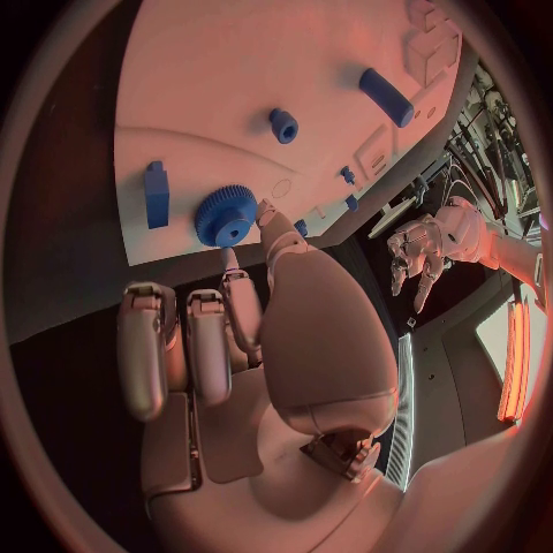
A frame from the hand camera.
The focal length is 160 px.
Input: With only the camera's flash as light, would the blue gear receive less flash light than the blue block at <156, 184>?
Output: Yes
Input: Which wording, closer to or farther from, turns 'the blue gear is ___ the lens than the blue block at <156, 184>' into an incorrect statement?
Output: Closer to
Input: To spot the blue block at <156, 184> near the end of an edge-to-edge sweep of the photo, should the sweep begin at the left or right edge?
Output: Right
